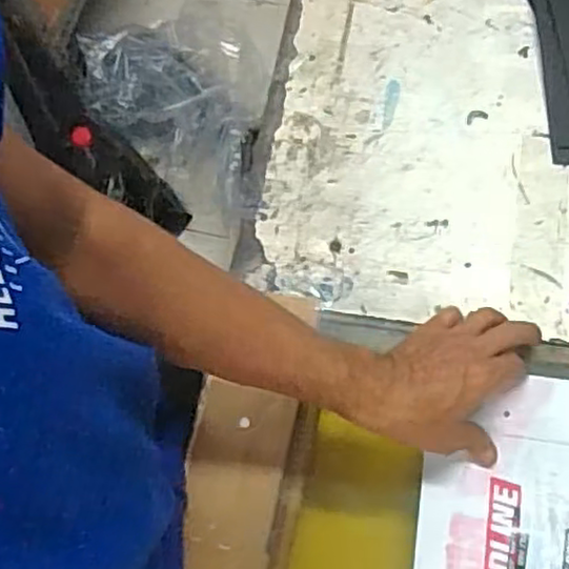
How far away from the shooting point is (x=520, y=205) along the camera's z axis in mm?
617

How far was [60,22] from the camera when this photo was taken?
1232mm

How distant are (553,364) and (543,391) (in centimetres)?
2.5

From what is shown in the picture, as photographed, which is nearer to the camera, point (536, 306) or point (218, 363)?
point (218, 363)

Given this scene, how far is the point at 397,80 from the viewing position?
66.7cm

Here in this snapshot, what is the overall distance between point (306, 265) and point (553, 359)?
224 mm

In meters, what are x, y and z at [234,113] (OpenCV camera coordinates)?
(-0.094, -0.332, 1.373)

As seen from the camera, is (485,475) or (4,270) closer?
(4,270)

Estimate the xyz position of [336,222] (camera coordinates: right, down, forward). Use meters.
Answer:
(0.047, -0.056, 0.632)

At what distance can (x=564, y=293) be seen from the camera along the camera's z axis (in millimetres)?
588

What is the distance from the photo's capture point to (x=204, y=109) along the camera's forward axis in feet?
4.503

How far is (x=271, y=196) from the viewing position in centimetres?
64.3

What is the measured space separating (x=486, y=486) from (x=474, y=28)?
433mm

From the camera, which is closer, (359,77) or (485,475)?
(485,475)

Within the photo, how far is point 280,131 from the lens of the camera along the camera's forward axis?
66.0cm

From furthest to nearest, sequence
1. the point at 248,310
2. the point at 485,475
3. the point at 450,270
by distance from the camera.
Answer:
the point at 450,270, the point at 485,475, the point at 248,310

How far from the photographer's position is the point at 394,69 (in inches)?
26.37

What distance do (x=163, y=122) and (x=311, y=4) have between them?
73.8 centimetres

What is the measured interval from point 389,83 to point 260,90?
96.5 centimetres

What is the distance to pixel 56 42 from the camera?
1.227m

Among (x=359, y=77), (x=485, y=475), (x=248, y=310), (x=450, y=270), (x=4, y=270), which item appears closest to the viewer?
(x=4, y=270)

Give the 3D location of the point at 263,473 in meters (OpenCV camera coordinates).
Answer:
(-0.015, 0.147, 0.568)

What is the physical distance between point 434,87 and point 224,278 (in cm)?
32.3
